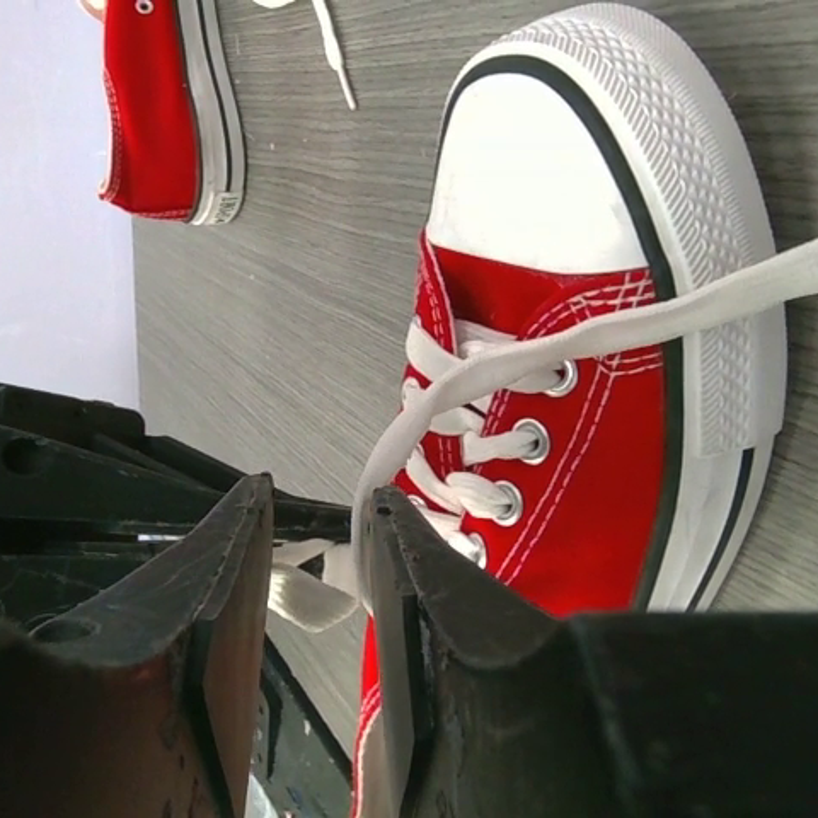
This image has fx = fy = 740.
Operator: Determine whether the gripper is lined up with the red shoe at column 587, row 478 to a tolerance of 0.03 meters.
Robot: Nope.
